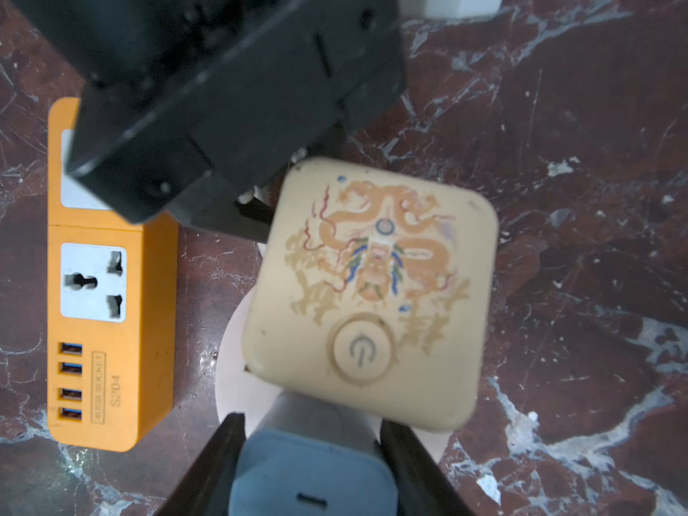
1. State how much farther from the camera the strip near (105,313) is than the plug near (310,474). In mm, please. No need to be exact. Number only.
58
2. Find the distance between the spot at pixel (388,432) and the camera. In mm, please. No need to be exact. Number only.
87
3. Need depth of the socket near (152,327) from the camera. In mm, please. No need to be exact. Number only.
138
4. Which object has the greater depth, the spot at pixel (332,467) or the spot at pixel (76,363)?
spot at pixel (76,363)
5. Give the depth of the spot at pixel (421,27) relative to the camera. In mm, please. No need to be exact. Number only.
154
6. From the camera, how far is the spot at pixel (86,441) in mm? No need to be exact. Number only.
131
